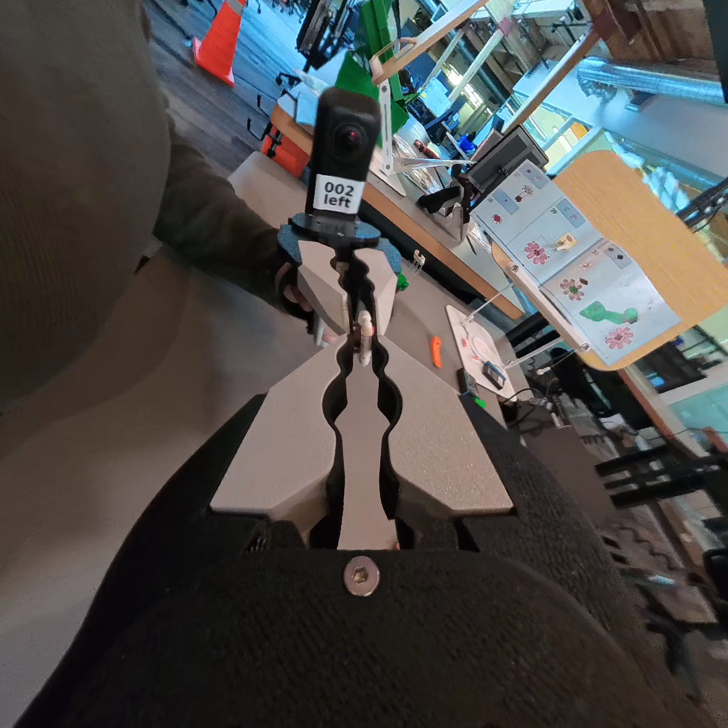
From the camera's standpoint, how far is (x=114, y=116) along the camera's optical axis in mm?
151

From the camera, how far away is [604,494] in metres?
0.51

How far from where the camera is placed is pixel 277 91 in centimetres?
313.7

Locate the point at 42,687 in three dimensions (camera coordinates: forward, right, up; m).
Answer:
(0.138, -0.145, -0.146)

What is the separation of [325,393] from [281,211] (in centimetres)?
49.3

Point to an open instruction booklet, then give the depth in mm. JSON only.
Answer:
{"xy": [571, 268], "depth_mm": 539}

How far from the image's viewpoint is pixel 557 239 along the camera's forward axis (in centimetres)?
54.5

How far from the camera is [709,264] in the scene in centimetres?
48.9

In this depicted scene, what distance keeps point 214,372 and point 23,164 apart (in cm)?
18.1

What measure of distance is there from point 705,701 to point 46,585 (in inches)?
124.29

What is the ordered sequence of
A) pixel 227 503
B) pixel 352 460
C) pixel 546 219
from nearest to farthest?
pixel 227 503, pixel 352 460, pixel 546 219

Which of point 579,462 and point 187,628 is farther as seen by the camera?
point 579,462

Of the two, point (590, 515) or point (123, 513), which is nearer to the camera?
point (123, 513)

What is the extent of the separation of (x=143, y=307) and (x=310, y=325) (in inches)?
5.65

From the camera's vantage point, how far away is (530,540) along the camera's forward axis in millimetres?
58

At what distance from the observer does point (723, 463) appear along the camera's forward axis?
1.18 m

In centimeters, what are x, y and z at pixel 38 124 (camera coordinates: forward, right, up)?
(11.5, -12.3, 9.0)

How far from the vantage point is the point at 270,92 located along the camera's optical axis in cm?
300.3
